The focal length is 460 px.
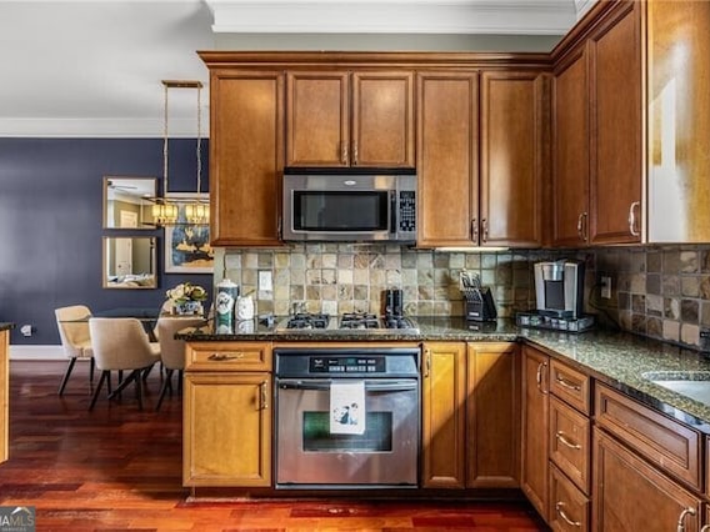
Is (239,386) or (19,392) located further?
(19,392)

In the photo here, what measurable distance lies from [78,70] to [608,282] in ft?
15.0

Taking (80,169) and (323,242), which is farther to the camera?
(80,169)

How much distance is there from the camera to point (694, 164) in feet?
5.85

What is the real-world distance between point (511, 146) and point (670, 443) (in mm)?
1833

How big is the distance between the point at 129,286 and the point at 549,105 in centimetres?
503

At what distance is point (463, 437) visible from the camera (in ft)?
7.65

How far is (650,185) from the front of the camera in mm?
1782

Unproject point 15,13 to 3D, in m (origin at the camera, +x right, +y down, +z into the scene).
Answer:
(-2.34, -1.74, 3.17)

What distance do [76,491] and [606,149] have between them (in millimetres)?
3239

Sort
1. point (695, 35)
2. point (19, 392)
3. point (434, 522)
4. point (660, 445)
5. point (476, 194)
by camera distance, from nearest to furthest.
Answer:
1. point (660, 445)
2. point (695, 35)
3. point (434, 522)
4. point (476, 194)
5. point (19, 392)

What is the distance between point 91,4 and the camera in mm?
3025

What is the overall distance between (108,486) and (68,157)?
4474 millimetres

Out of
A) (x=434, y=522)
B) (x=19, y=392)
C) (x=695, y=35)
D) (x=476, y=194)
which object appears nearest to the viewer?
(x=695, y=35)

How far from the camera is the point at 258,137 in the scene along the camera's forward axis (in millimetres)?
2644

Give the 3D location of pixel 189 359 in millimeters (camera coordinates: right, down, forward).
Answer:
(-833, 468, 2309)

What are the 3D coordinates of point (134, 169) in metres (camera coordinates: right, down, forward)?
(-2.69, -1.18, 5.61)

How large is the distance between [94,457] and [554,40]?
13.2 feet

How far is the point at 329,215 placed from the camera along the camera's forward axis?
2554 mm

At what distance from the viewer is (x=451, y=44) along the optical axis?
9.75ft

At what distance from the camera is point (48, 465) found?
9.38ft

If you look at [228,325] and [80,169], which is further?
[80,169]

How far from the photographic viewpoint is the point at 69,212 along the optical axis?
18.4 feet
